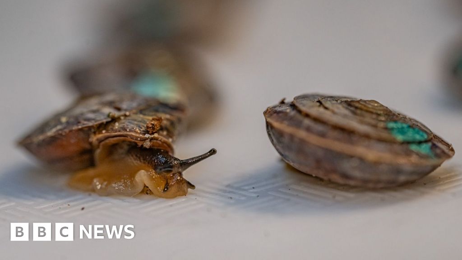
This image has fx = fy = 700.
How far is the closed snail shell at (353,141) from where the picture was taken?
Approximately 4.2 cm.
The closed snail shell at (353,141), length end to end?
Approximately 1.1 cm.
